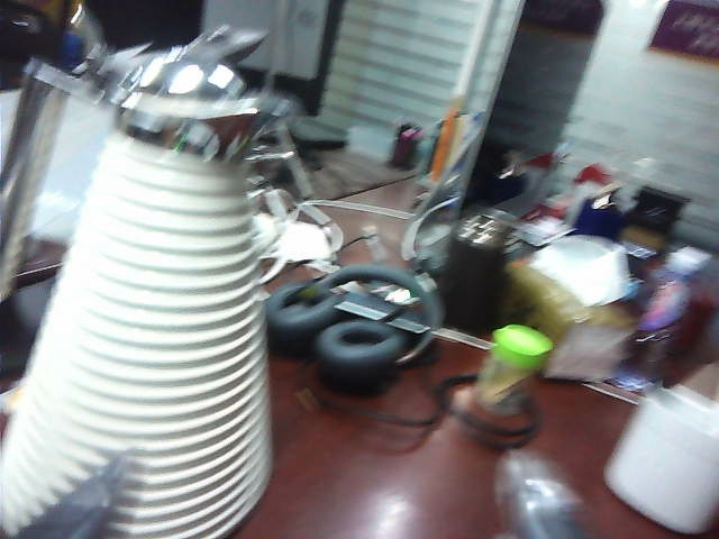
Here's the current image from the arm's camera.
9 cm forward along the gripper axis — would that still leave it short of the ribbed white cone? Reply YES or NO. YES.
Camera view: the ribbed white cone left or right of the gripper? Left, I think.
